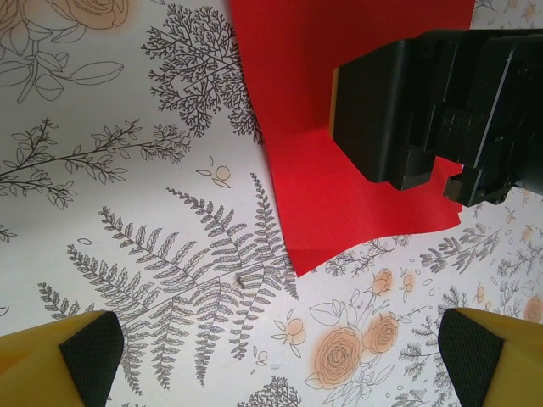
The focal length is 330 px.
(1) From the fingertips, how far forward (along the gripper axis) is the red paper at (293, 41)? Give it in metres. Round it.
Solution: 0.13 m
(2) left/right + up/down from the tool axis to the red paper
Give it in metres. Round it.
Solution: right: 0.01 m; up: 0.07 m
